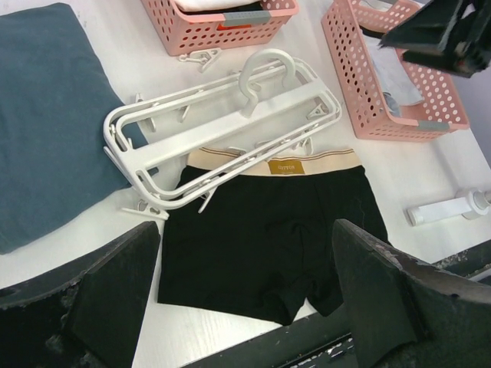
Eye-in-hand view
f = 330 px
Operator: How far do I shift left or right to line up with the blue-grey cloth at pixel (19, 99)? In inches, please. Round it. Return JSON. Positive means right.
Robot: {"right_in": -9}
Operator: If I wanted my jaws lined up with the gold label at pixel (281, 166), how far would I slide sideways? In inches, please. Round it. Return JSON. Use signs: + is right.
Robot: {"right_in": 2}
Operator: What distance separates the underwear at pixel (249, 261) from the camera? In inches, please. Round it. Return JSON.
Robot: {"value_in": 16}
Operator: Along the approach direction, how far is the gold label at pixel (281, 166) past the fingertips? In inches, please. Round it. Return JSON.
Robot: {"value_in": 10}
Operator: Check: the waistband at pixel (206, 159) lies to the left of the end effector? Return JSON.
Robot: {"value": true}
